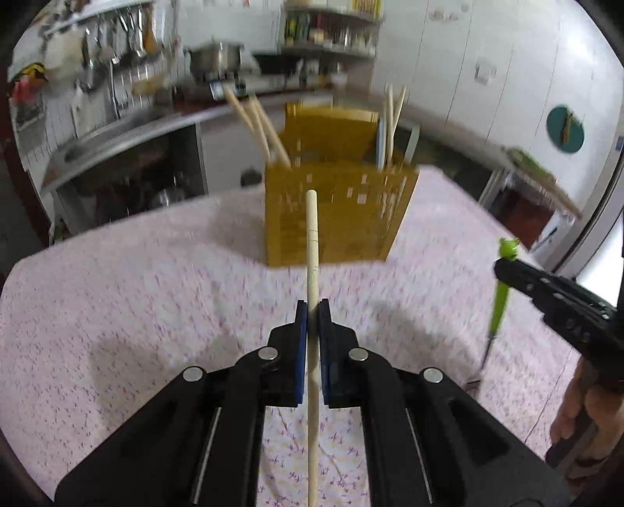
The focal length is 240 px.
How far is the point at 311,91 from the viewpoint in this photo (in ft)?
3.73

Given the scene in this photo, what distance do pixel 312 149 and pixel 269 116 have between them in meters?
0.99

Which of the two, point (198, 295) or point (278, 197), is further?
point (198, 295)

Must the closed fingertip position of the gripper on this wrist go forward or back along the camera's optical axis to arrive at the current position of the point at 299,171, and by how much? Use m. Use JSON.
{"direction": "forward", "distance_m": 0.066}

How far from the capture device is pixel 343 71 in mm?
1538

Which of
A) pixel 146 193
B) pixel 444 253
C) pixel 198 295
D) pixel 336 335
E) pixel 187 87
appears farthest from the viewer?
pixel 146 193

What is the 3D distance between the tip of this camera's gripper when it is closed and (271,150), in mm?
126

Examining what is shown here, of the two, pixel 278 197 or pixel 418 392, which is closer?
pixel 418 392

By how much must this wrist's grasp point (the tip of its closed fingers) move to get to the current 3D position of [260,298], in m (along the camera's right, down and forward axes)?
(-0.054, 0.019, 0.119)

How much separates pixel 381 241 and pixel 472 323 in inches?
6.45

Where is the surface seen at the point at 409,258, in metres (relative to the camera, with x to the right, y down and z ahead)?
(0.135, 0.014, 0.315)

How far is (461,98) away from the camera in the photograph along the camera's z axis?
1194mm

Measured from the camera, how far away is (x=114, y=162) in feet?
1.92

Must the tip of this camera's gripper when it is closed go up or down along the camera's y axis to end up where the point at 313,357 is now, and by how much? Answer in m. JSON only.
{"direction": "down", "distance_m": 0.022}

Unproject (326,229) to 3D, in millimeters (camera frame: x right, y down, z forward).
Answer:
(15, -19, 250)

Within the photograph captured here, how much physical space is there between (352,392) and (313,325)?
0.05 meters

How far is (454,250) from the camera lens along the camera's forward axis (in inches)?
13.33

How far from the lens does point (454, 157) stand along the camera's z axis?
42.34 inches

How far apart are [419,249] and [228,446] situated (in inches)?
13.55

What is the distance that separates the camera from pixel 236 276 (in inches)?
10.45

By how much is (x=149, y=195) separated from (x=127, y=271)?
3.137 ft

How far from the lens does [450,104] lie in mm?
1282

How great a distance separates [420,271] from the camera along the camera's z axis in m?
0.30

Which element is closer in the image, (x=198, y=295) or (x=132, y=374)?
(x=132, y=374)

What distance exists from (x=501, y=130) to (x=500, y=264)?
1729mm

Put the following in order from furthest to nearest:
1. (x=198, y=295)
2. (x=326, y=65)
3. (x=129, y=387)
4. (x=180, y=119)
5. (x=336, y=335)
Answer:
(x=326, y=65), (x=180, y=119), (x=198, y=295), (x=129, y=387), (x=336, y=335)

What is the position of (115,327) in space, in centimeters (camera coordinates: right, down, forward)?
(-21.6, 8.6, 18.9)
